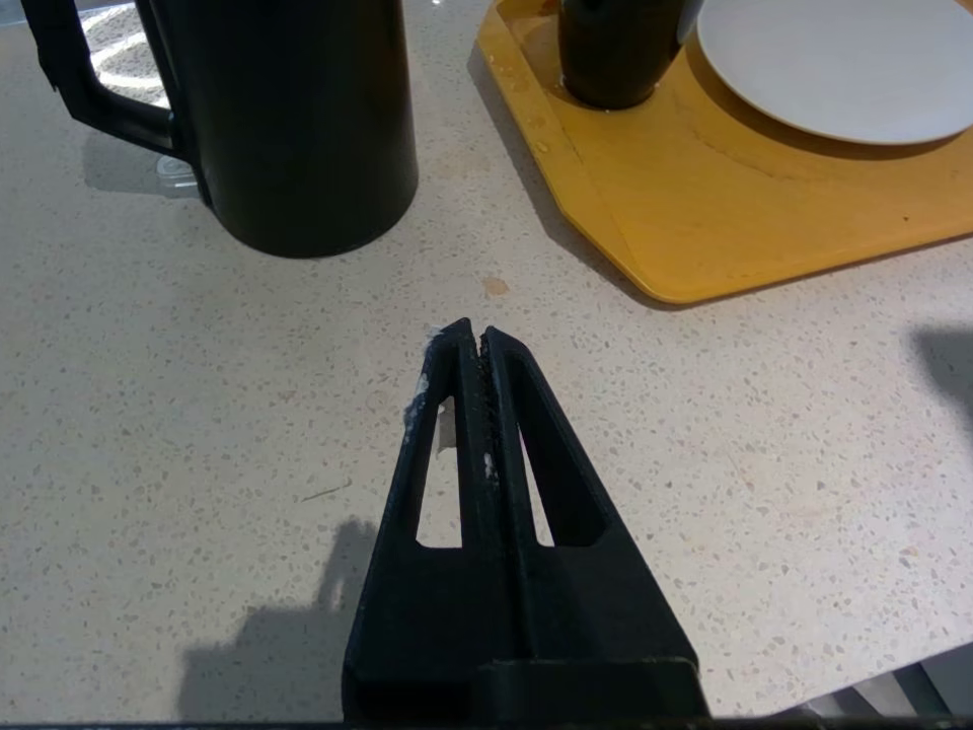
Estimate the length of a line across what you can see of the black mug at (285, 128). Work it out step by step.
Real span ~ 17.3 cm
Edge pixels: (96, 128), (412, 128)
Span in pixels = 412 - 96 = 316 px
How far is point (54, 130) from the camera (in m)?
0.453
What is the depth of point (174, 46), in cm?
29.4
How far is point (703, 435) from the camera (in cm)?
33.8
